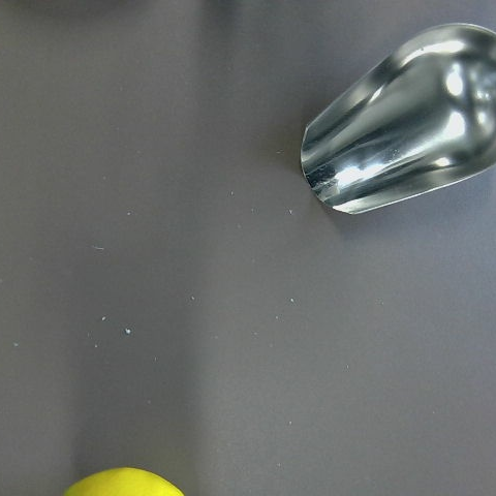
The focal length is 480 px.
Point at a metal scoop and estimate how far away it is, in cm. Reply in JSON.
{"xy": [416, 115], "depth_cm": 31.6}
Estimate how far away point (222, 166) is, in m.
0.341
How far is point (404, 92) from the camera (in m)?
0.314
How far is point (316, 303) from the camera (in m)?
0.340
